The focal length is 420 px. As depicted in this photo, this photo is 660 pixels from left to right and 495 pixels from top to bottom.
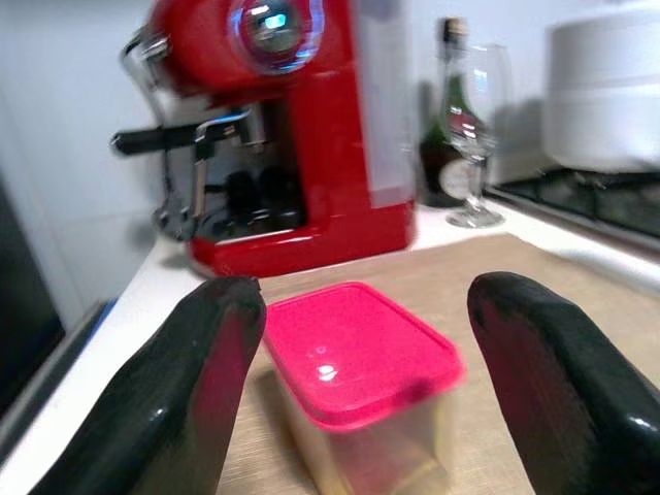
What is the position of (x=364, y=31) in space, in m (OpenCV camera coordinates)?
(0.030, -0.195, 0.374)

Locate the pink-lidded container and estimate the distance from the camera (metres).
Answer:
[362,355], 0.162 metres

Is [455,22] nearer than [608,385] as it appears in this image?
No

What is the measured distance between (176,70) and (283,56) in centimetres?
9.3

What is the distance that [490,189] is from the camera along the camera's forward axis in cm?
58.3

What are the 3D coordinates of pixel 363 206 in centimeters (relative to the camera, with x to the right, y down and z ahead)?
(3.2, -4.2, 41.7)

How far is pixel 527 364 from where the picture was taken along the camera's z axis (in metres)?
0.075

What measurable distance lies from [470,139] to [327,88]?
8.02 inches

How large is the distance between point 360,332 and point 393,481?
0.200 ft

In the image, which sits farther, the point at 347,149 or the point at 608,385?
the point at 347,149

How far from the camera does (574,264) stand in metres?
0.358

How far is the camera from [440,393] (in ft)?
0.488

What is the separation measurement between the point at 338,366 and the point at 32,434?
0.667ft

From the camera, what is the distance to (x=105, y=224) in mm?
569

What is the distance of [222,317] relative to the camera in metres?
0.076

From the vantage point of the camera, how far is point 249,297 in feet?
0.297

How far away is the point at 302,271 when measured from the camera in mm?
421

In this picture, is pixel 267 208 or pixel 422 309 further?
pixel 267 208
